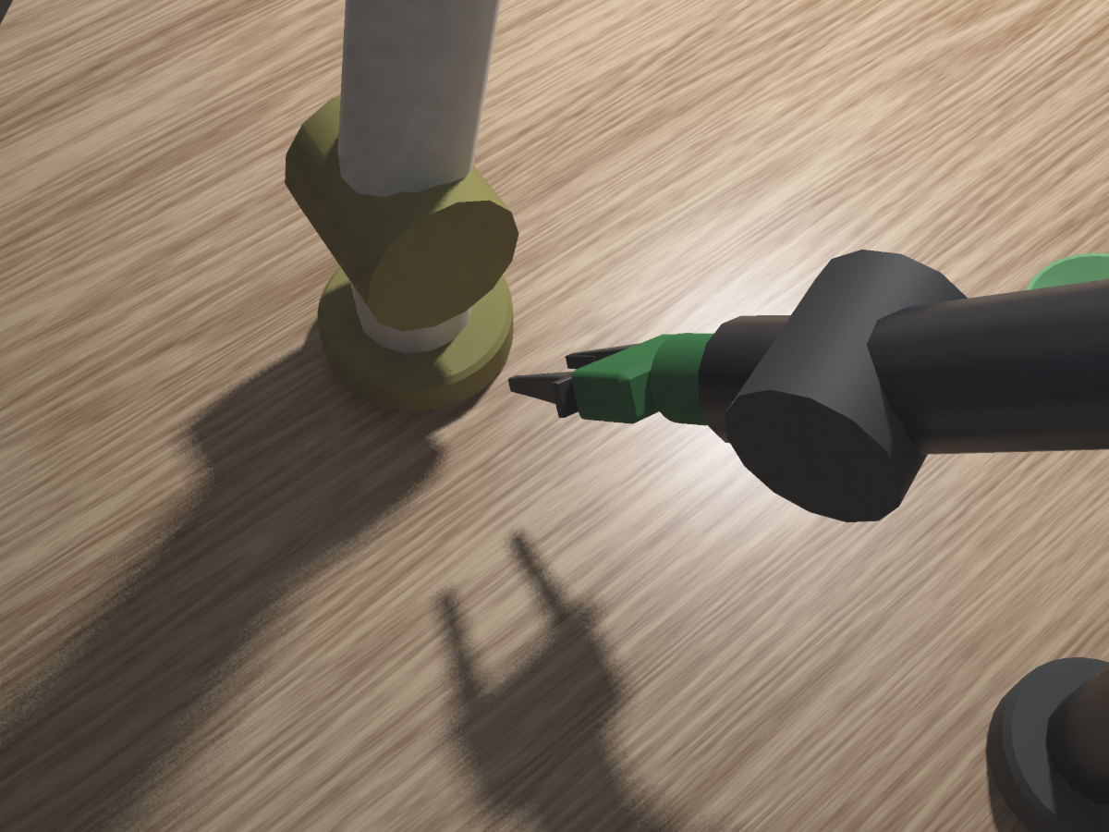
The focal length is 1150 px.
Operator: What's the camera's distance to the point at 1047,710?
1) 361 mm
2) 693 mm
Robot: 2
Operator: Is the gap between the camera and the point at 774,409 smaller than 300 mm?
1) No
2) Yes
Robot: 1
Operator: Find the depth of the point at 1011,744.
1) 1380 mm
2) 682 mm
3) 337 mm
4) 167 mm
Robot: 2
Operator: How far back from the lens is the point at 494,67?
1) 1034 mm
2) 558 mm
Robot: 1
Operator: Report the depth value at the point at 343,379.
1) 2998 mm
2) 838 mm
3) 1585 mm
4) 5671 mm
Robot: 2
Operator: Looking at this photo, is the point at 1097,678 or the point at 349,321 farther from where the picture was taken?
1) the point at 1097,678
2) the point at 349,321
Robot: 2
